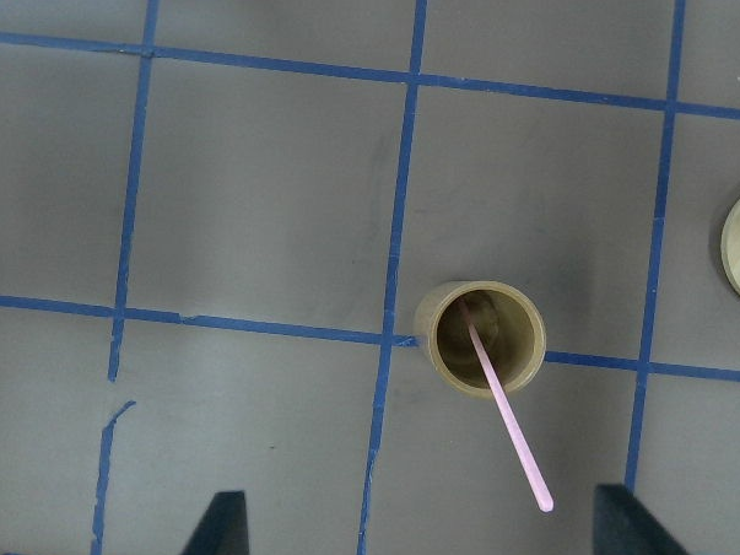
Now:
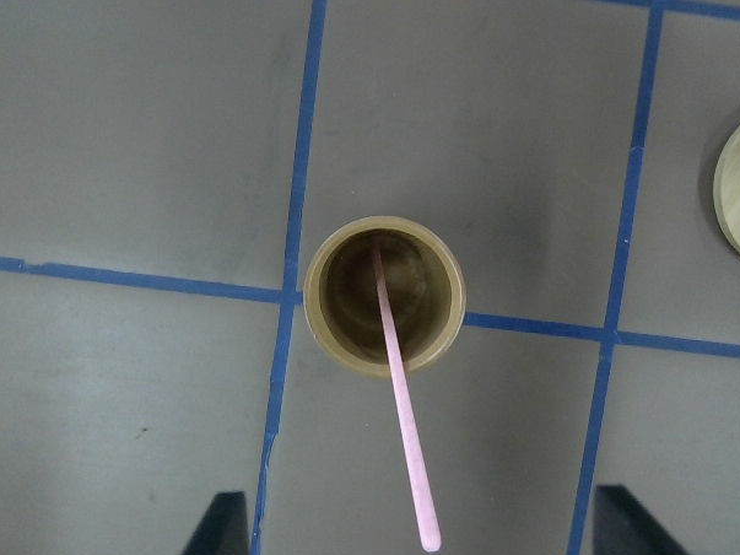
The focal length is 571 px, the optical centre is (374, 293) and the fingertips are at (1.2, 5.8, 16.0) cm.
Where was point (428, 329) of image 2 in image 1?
[512, 362]
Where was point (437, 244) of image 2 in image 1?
[521, 298]
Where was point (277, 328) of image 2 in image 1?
[378, 364]
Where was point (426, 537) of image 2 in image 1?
[543, 501]
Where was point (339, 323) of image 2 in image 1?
[443, 358]
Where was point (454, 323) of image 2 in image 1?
[538, 356]
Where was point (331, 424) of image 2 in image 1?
[422, 440]
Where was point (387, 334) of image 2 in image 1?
[484, 366]
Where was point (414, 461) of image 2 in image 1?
[525, 453]
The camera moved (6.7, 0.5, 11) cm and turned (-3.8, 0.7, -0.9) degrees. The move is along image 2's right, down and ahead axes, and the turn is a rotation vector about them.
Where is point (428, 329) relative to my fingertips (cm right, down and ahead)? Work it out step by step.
Same point in image 1: (512, 362)
Lens distortion: small
Without the rotation = (512, 362) rotated by (3.8, -0.7, 0.9) degrees = (503, 326)
Disparity in x = 503 - 428 = 75 px
Pixels from centre = 503 - 374 = 129 px
Depth = (focal length × move right - pixels from centre × move ahead) / disparity = (571 × 6.7 - 129 × 11) / 75 = (3825.7 - 1419) / 75 = 2406.7 / 75 = 32.1 cm
Right of the camera = (x - centre x) × depth / focal length = (428 - 374) × 32.1 / 571 = 3.0 cm
Down from the camera = (y - centre y) × depth / focal length = (329 - 293) × 32.1 / 571 = 2.0 cm
Offset = (right, down, depth) - fingertips = (3.0, 2.0, 32.1) - (1.2, 5.8, 16.0) = (1.8, -3.8, 16.1) cm
Between the fingers? no
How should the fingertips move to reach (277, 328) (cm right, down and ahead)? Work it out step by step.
Same point in image 1: (378, 364)
Lens distortion: small
Without the rotation = (378, 364) rotated by (3.8, -0.7, 0.9) degrees = (370, 326)
Disparity in x = 370 - 277 = 93 px
Pixels from centre = 370 - 374 = -4 px
Depth = (focal length × move right - pixels from centre × move ahead) / disparity = (571 × 6.7 - (-4) × 11) / 93 = (3825.7 - (-44)) / 93 = 3869.7 / 93 = 41.6 cm
Right of the camera = (x - centre x) × depth / focal length = (277 - 374) × 41.6 / 571 = -7.1 cm
Down from the camera = (y - centre y) × depth / focal length = (328 - 293) × 41.6 / 571 = 2.5 cm
Offset = (right, down, depth) - fingertips = (-7.1, 2.5, 41.6) - (1.2, 5.8, 16.0) = (-8.3, -3.3, 25.6) cm
Between the fingers? no
